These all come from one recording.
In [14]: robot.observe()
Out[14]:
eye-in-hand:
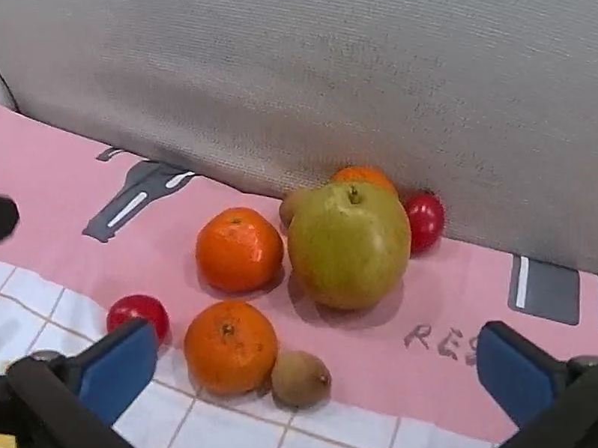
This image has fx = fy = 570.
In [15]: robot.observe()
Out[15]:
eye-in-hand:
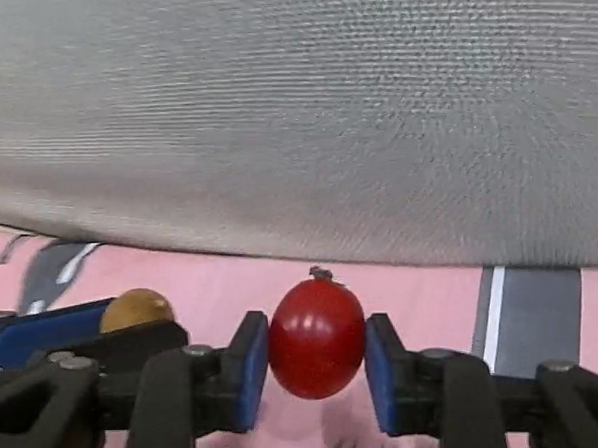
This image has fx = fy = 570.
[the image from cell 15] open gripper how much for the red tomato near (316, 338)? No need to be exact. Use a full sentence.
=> The span of the red tomato near (316, 338) from edge to edge is 27 millimetres.
